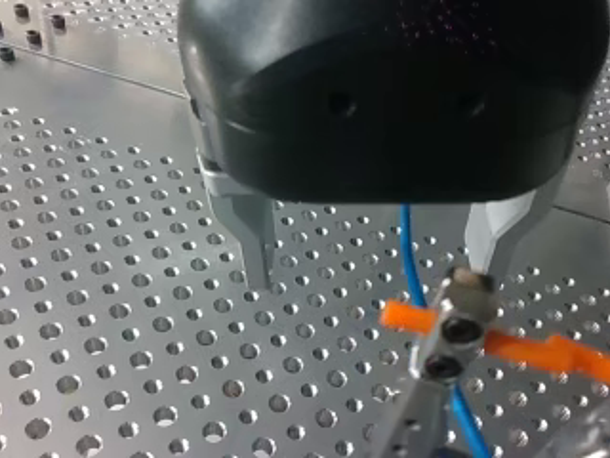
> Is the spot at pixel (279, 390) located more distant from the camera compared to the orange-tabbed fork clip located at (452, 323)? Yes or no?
Yes.
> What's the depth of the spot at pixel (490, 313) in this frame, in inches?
Somewhere near 2.5 inches.
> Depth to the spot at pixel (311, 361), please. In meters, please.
It's about 0.254 meters away.
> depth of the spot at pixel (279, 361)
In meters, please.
0.251 meters.
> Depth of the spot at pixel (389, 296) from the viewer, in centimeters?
29.0 centimeters from the camera.
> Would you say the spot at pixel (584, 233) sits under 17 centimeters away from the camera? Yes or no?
No.
